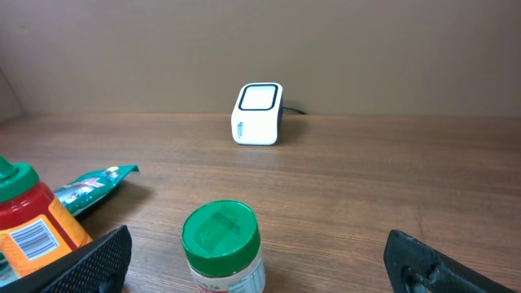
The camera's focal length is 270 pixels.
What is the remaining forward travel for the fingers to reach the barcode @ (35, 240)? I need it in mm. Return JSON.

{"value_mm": 101}

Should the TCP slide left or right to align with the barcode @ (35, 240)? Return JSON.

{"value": "left"}

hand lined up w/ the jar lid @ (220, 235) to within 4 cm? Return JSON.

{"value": false}

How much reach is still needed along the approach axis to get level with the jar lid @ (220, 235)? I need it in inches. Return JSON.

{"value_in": 4}

